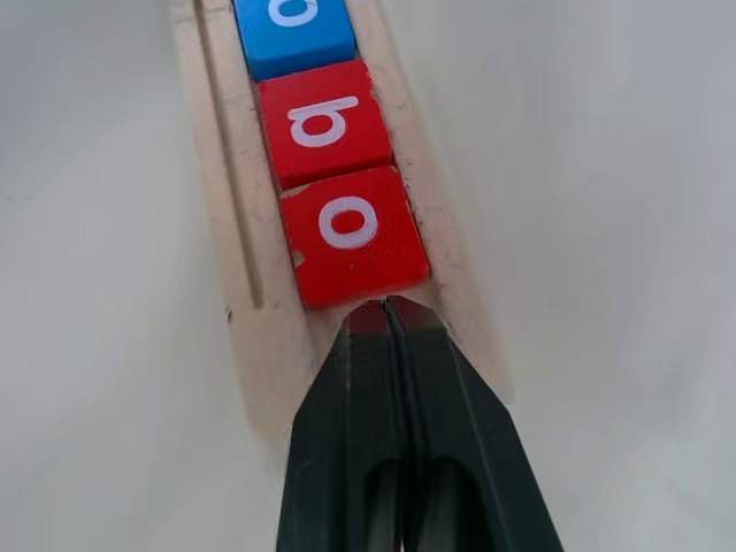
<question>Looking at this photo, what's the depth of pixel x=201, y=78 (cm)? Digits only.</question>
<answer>13.0</answer>
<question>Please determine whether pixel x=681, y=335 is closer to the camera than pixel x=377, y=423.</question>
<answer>no</answer>
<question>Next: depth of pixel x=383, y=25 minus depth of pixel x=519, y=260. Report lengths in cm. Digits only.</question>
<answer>2.0</answer>
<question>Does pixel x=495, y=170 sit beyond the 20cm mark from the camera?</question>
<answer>no</answer>
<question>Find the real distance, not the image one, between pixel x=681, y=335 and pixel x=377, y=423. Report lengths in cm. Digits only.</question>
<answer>9.4</answer>
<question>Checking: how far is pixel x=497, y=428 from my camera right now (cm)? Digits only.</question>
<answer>6.2</answer>
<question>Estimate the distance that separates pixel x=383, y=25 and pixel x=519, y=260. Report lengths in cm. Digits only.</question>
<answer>8.1</answer>
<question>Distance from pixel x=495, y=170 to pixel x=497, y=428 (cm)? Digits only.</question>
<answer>8.1</answer>
